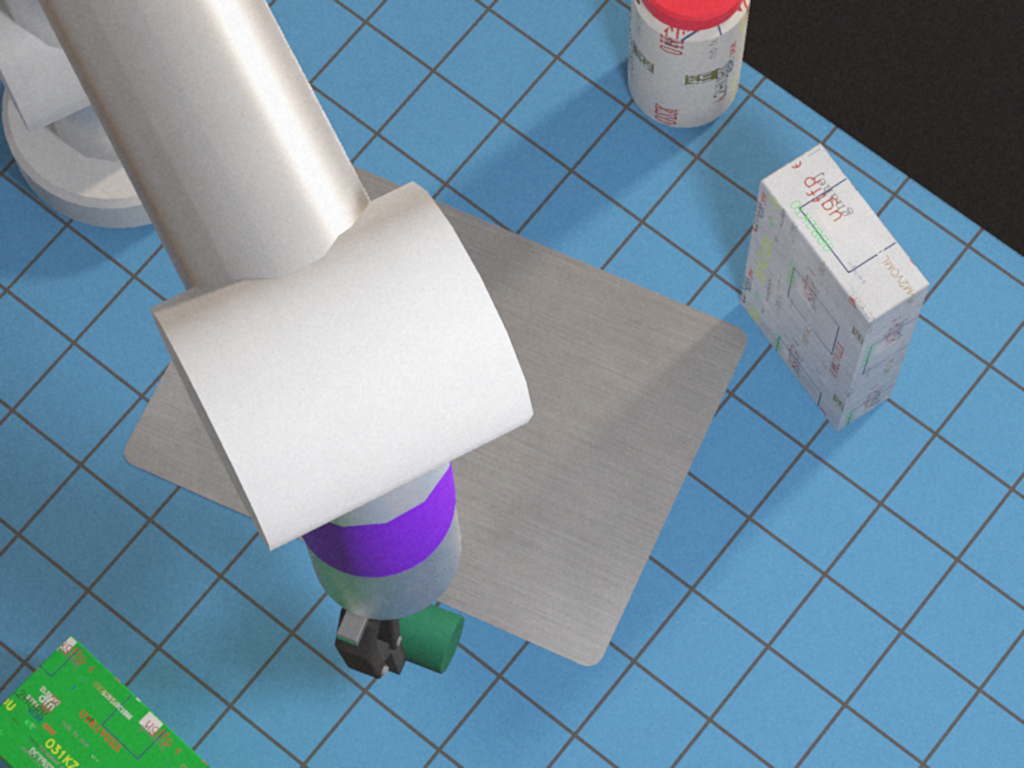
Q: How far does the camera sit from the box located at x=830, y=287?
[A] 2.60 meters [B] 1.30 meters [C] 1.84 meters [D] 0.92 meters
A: B
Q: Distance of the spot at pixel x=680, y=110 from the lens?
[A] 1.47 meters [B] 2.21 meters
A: A
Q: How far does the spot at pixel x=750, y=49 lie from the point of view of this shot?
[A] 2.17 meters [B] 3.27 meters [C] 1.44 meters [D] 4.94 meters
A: A
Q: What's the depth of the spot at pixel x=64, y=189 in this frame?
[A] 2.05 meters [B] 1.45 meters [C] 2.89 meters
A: B
